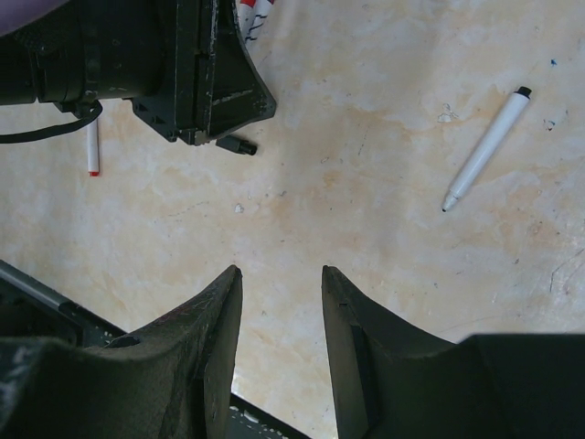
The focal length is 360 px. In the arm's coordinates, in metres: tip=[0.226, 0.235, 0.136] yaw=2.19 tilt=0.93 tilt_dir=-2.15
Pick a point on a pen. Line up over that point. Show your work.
Pen: pixel (516, 102)
Going straight down, the gripper lands at: (360, 245)
Offset right in the image ≈ 0.096 m
Offset up in the image ≈ 0.089 m
Image right, in the arm's axes = (cos(yaw), sin(yaw)) = (cos(2.19), sin(2.19)) = (-0.580, 0.814)
Image up, in the arm's axes = (-sin(yaw), cos(yaw)) = (-0.814, -0.580)
Move = offset right * image right + offset up * image up = 0.096 * (-0.580, 0.814) + 0.089 * (-0.814, -0.580) = (-0.128, 0.027) m
Goal = tip + move = (0.226, 0.235) + (-0.128, 0.027) = (0.098, 0.262) m
Length of the move = sqrt((-0.128)^2 + 0.027^2) = 0.131 m
Already lined up (within 0.02 m)? 0.131 >= 0.02, so no
